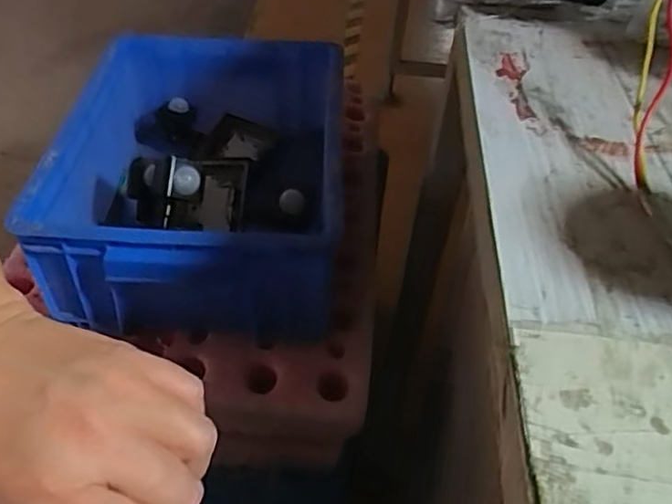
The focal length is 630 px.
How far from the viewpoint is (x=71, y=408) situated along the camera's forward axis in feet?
0.738

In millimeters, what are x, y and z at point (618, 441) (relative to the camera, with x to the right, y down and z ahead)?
(81, 54, 189)

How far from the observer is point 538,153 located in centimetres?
29.5

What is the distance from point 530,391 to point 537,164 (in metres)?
0.125

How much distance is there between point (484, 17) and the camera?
412 millimetres

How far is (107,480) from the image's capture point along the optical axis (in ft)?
0.730

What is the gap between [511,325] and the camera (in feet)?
0.720

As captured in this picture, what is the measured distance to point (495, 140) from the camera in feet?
0.997

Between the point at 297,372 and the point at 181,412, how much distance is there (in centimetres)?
29.2

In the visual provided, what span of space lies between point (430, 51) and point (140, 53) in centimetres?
176.1

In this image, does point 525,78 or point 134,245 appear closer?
point 525,78

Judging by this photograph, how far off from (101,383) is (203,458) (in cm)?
5.3

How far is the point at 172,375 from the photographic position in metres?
0.267

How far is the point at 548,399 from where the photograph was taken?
0.649ft

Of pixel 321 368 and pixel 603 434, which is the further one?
pixel 321 368

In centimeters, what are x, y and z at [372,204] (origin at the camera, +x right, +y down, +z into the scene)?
(4.0, -5.4, 72.2)

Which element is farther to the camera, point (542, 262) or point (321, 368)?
point (321, 368)

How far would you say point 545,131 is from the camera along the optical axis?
0.315 m

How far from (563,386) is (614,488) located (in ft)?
0.107

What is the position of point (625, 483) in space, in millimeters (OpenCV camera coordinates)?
(79, 63, 180)

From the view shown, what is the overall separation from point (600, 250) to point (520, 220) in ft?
0.103

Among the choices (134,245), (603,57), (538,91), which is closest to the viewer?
(538,91)

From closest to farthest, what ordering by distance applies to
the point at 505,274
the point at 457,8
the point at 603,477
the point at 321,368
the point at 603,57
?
the point at 603,477
the point at 505,274
the point at 603,57
the point at 457,8
the point at 321,368
